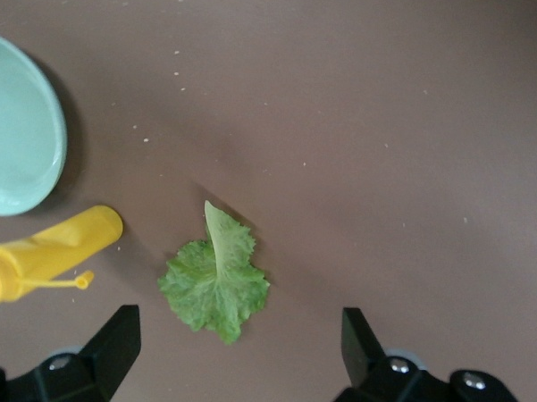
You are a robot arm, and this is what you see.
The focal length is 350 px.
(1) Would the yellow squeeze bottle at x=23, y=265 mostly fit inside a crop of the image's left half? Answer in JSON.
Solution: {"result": "yes"}
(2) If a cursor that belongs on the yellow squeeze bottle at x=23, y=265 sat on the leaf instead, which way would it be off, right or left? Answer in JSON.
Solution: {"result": "right"}
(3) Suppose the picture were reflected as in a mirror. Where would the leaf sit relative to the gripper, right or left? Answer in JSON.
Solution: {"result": "right"}
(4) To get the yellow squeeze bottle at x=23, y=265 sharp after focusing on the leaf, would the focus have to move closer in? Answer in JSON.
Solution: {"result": "yes"}
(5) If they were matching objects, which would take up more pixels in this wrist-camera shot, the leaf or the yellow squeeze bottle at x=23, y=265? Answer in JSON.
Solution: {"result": "the yellow squeeze bottle"}
